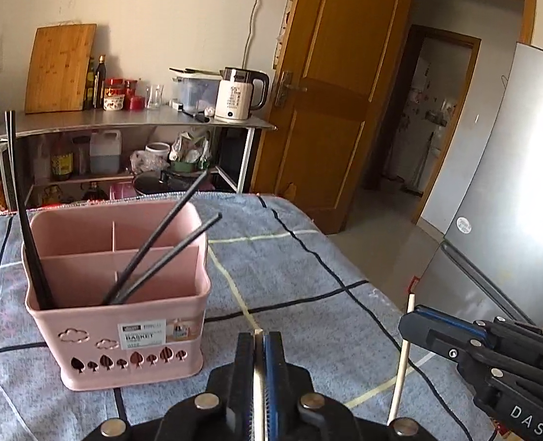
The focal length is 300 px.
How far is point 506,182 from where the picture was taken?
70.4cm

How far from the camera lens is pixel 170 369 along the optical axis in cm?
24.6

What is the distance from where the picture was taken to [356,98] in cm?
158.2

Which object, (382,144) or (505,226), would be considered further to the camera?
(382,144)

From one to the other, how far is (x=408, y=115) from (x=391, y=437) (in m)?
3.745

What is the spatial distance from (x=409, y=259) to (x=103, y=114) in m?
2.162

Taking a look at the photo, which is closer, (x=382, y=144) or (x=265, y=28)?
(x=265, y=28)

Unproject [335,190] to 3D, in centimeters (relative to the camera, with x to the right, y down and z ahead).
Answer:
(40.2, -19.7, 189.4)

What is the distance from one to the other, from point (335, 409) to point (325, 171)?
1.758 metres

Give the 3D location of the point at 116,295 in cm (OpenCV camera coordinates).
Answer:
(-11.4, 5.2, 19.6)

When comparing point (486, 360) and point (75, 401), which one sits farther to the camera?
point (75, 401)

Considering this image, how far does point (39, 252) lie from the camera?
0.192m

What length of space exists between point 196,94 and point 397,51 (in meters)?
1.222

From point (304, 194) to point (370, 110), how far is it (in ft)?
2.187

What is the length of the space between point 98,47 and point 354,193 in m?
1.765

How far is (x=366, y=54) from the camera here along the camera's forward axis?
4.743 feet

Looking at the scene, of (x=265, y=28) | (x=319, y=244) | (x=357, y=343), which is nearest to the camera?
(x=357, y=343)

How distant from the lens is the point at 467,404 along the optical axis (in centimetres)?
27.3

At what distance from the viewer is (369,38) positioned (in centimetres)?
139.5

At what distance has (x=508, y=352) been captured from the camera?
0.424 ft

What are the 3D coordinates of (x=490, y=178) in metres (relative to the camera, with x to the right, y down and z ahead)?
(0.677, -0.156, 0.753)

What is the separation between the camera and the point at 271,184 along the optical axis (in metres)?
1.617

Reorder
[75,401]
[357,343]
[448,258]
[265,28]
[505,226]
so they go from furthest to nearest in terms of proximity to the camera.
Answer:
[265,28] → [448,258] → [505,226] → [357,343] → [75,401]
